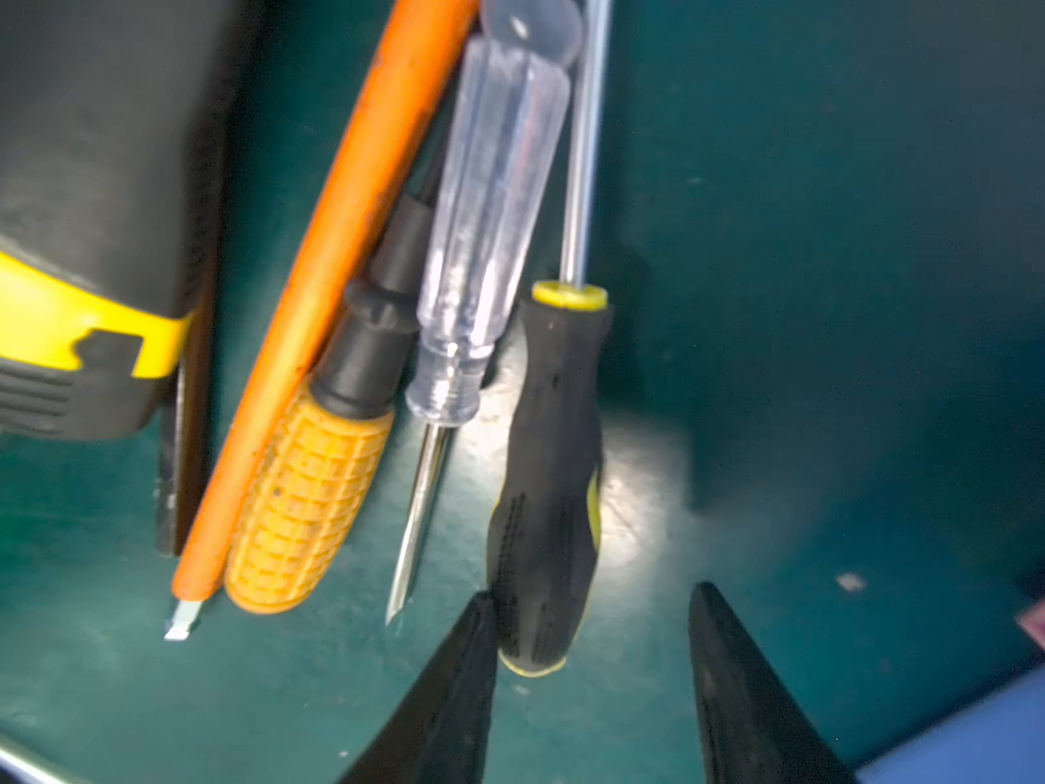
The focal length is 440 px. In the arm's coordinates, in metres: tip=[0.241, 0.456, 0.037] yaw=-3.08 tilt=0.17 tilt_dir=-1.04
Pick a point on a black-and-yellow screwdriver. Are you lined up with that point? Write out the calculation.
Black-and-yellow screwdriver: at (545, 521)
Going straight down, the gripper lands at: (578, 622)
Error right in the picture: about -0.006 m
Error up in the picture: about 0.025 m
Picture right, in the arm's axes = (cos(yaw), sin(yaw)) = (cos(-3.08), sin(-3.08)) = (-0.998, -0.062)
Picture up, in the arm's axes = (-sin(yaw), cos(yaw)) = (0.062, -0.998)
Move = error right * picture right + error up * picture up = -0.006 * (-0.998, -0.062) + 0.025 * (0.062, -0.998) = (0.008, -0.025) m
Target = tip + move = (0.241, 0.456) + (0.008, -0.025) = (0.249, 0.431) m
Length of the move = sqrt(0.008^2 + (-0.025)^2) = 0.026 m
Lined up (within 0.02 m)? 0.026 >= 0.02, so no
